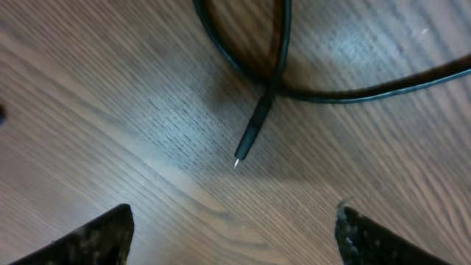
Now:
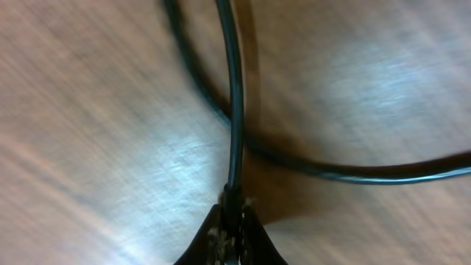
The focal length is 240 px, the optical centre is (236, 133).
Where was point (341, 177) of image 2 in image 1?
[308, 99]
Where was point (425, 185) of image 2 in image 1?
[365, 106]
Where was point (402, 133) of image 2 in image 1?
[351, 67]
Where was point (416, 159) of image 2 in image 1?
[360, 86]
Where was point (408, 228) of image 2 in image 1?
[353, 138]
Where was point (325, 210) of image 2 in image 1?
[296, 125]
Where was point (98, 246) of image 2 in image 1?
[124, 158]
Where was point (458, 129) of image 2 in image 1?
[388, 64]
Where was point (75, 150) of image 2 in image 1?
[107, 79]
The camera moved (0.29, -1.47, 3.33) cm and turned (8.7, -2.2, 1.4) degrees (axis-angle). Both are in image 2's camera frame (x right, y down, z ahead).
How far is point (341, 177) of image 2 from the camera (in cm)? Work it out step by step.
Match in image 1: (308, 99)
Lens distortion: small
Corrected for the turn = (308, 99) rotated by (-8.7, 2.2, -1.4) degrees = (317, 134)
Parallax in y = 134 - 177 = -43 px
Pixels from centre = 134 - 133 = 1 px
Depth = (focal length · move down - pixels from centre · move ahead) / parallax = (240 · (-1.47) - 1 · 3.33) / (-43) = (-352.8 - 3.33) / (-43) = -356.13 / (-43) = 8.3 cm
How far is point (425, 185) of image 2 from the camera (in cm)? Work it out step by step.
Match in image 1: (365, 106)
Lens distortion: small
Corrected for the turn = (365, 106) rotated by (-8.7, 2.2, -1.4) degrees = (376, 139)
Parallax in x = 376 - 425 = -49 px
Pixels from centre = 376 - 236 = 140 px
Depth = (focal length · move right - pixels from centre · move ahead) / parallax = (240 · 0.29 - 140 · 3.33) / (-49) = (69.6 - 466.2) / (-49) = -396.6 / (-49) = 8.1 cm
